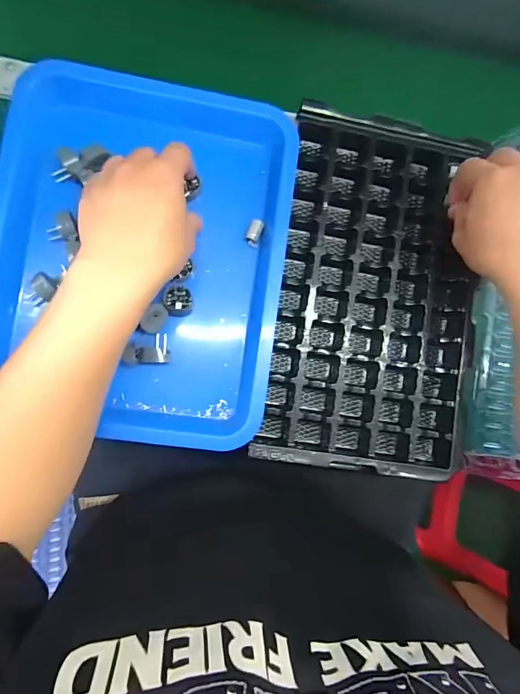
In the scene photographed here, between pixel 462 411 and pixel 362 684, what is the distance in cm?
24.3

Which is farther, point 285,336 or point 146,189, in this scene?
point 285,336

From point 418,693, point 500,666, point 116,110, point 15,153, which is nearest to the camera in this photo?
point 418,693

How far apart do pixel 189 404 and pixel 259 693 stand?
0.734ft

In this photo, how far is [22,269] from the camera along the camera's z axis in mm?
365

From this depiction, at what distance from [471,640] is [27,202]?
514 mm

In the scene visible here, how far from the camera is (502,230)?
31.7 centimetres

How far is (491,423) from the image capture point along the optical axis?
0.404 m

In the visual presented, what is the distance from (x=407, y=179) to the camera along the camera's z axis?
0.391 m

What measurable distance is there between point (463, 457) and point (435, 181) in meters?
0.284

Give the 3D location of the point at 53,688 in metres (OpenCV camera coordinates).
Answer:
(-0.112, 0.186, 0.211)

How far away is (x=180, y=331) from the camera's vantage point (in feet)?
1.242

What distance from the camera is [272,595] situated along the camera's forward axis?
1.012 ft

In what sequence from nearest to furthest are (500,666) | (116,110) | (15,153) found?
(500,666), (15,153), (116,110)

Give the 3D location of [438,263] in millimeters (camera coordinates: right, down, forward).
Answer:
(183, -85, 397)

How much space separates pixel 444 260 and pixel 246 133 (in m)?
0.251

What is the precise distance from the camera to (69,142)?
0.377 m

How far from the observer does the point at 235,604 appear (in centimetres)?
29.0

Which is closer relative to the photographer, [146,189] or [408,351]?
[146,189]

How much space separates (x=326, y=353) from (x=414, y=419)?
0.107 meters

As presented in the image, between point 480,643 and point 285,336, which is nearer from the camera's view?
point 480,643

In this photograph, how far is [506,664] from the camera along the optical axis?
0.259 m

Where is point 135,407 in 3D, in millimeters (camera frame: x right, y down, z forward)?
(-119, 58, 371)
